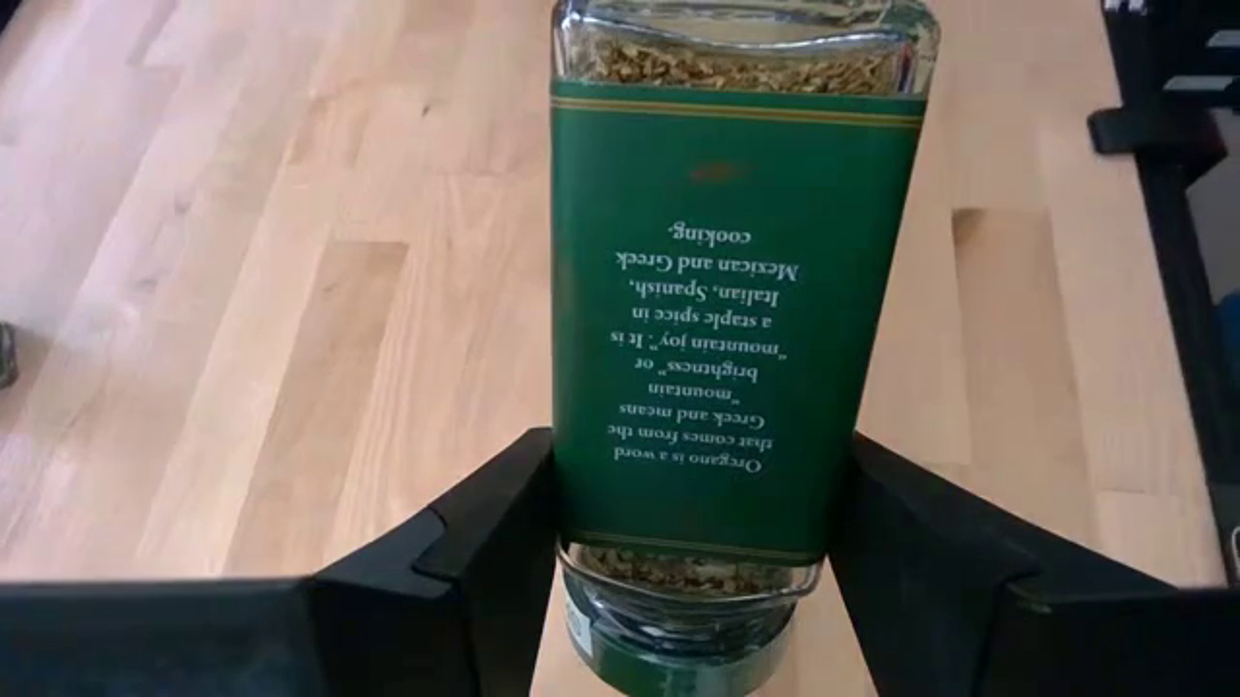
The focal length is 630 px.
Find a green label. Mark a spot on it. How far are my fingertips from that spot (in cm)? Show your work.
Where the fingertips would meet: at (683, 464), depth ≈ 11.0 cm
Green label: at (708, 310), depth ≈ 7.4 cm
Ahead = object depth - fingertip depth = 7.4 - 11.0 = -3.6 cm
Right of the fingertips ≈ 0.0 cm
Down from the fingertips ≈ -2.4 cm
Straight-line distance = √(ahead² + right² + down²) = √((-3.6)² + 0.0² + (-2.4)²) = 4.3 cm
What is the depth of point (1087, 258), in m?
0.298
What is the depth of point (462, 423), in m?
0.298
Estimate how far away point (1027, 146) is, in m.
0.325
